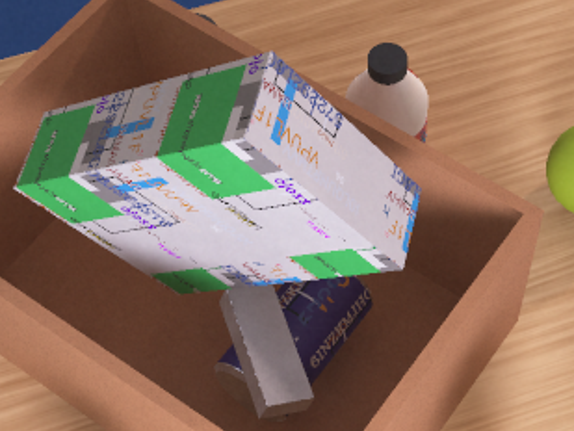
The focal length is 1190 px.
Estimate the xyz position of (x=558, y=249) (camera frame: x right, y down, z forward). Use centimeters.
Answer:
(22.6, 2.9, 97.8)

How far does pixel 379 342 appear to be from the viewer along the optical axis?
0.94 metres

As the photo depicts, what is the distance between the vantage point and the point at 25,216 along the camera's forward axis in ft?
3.22

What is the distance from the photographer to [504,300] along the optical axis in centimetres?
84.7

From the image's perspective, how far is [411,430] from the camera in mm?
802

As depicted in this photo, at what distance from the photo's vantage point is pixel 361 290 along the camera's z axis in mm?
905

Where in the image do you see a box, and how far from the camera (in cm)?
(223, 181), 72.2 cm

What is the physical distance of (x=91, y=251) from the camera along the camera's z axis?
100.1cm

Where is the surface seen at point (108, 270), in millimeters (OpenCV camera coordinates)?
(-146, 45, 991)

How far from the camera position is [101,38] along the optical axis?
941 mm

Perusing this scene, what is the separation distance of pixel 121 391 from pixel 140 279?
0.701 ft

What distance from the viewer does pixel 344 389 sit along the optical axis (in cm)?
92.2
